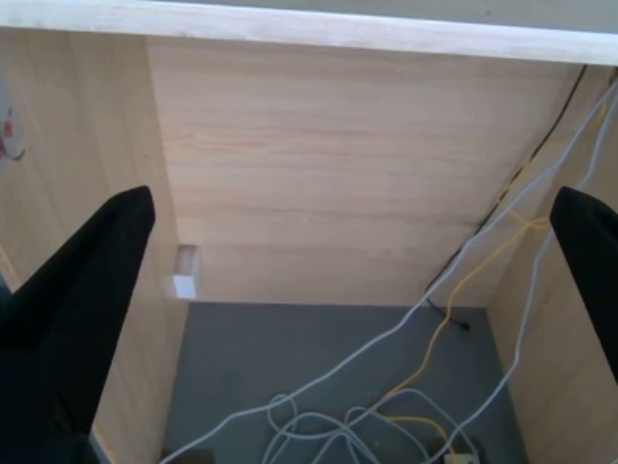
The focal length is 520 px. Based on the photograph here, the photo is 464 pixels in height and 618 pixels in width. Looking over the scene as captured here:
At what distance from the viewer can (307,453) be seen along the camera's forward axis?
3.460 ft

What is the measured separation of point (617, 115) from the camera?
2.710 ft

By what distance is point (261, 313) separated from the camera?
4.040 feet

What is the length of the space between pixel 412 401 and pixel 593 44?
38.46 inches

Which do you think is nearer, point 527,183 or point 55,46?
point 55,46

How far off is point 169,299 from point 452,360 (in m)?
0.629

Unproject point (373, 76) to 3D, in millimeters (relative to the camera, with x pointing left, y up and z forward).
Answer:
(-102, 242, 827)

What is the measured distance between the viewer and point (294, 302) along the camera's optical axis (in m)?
1.253

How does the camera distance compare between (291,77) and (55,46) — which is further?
(291,77)

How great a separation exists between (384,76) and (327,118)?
4.59 inches

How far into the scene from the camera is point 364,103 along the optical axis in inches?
33.97

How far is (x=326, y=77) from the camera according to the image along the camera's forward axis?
2.713 ft

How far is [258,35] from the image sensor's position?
0.259 m

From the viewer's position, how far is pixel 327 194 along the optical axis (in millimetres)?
1003

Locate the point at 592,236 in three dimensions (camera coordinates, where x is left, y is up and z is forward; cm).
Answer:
(-6.1, -0.1, 11.3)

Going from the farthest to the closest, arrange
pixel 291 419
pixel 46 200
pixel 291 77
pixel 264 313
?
pixel 264 313 → pixel 291 419 → pixel 291 77 → pixel 46 200

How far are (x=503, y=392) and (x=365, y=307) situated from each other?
351mm

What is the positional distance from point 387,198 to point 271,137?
261mm

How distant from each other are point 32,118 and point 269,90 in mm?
451

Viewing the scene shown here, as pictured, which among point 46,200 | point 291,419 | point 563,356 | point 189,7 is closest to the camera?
point 189,7

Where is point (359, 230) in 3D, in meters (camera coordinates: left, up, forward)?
(-0.105, 0.001, 1.080)

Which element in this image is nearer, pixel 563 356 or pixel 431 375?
pixel 563 356

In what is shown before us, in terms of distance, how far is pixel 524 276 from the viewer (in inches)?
43.09
